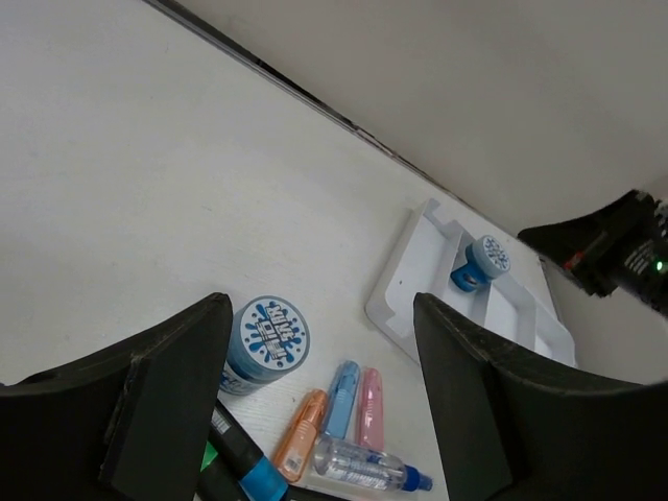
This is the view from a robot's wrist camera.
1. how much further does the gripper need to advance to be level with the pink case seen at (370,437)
About 3.0cm
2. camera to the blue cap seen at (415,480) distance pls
About 38.4cm
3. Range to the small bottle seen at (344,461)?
About 35.4cm
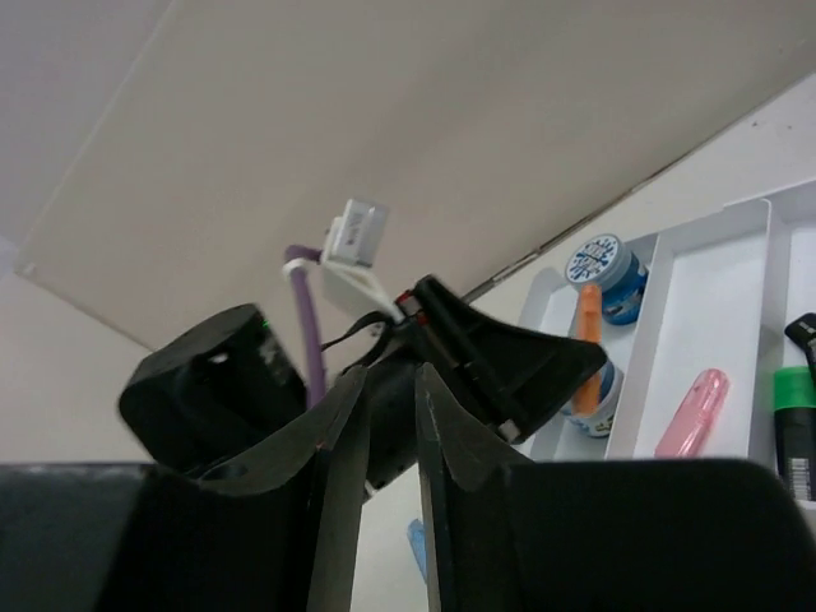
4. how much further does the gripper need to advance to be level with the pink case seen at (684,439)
About 8.1cm
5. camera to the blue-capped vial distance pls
About 46.9cm
